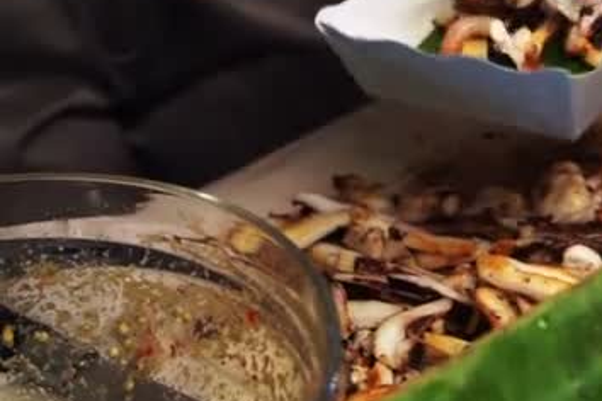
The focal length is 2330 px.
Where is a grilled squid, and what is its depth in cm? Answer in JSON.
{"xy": [398, 337], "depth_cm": 94.8}
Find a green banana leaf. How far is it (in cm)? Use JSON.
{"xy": [556, 43], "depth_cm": 97.5}
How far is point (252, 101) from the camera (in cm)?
112.4
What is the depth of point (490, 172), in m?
1.062
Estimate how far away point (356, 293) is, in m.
0.976
